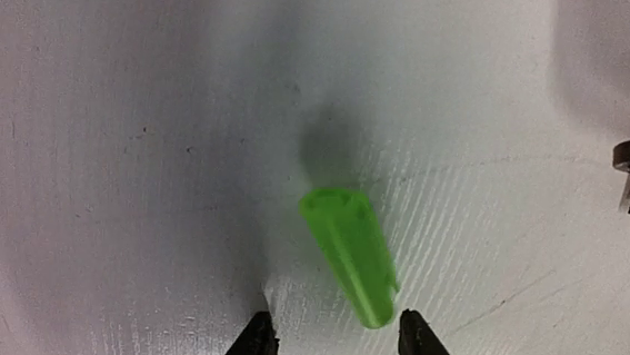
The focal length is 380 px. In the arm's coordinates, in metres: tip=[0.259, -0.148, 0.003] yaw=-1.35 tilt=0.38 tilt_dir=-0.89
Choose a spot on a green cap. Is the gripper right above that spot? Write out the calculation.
Green cap: pixel (349, 253)
Where the gripper would land: (333, 308)
Offset right in the picture ≈ 0.002 m
Offset up in the picture ≈ 0.024 m
Picture right, in the arm's axes = (cos(yaw), sin(yaw)) = (cos(-1.35), sin(-1.35)) = (0.219, -0.976)
Picture up, in the arm's axes = (-sin(yaw), cos(yaw)) = (0.976, 0.219)
Move = offset right × picture right + offset up × picture up = 0.002 × (0.219, -0.976) + 0.024 × (0.976, 0.219) = (0.024, 0.003) m
Goal = tip + move = (0.259, -0.148) + (0.024, 0.003) = (0.283, -0.145) m
Length of the move = √(0.024² + 0.003²) = 0.024 m
Lined up (within 0.02 m)? 0.024 ≥ 0.02, so no
